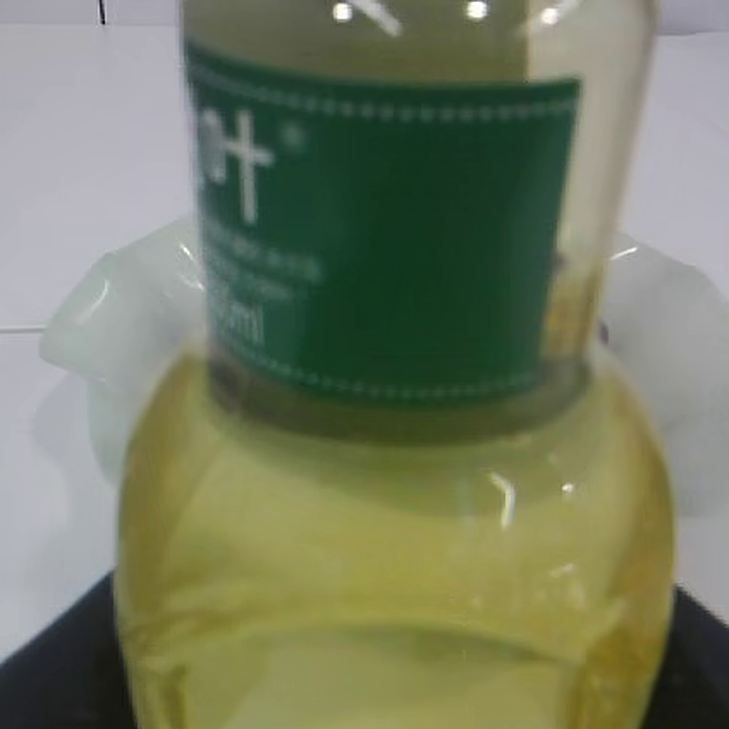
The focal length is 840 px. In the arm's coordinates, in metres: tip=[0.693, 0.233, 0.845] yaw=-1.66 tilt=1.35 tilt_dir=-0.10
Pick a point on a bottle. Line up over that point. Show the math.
Bottle: at (463, 528)
Spot straight below the gripper: below the image
Offset right in the image ≈ 0.028 m
Offset up in the image ≈ 0.093 m
Image right, in the arm's axes = (cos(yaw), sin(yaw)) = (cos(-1.66), sin(-1.66)) = (-0.089, -0.996)
Image up, in the arm's axes = (-sin(yaw), cos(yaw)) = (0.996, -0.089)
Move = offset right × image right + offset up × image up = 0.028 × (-0.089, -0.996) + 0.093 × (0.996, -0.089) = (0.090, -0.036) m
Goal = tip + move = (0.693, 0.233) + (0.090, -0.036) = (0.783, 0.197) m
Length of the move = √(0.090² + (-0.036)²) = 0.097 m
Lined up to begin with (within 0.02 m)? 0.097 ≥ 0.02, so no
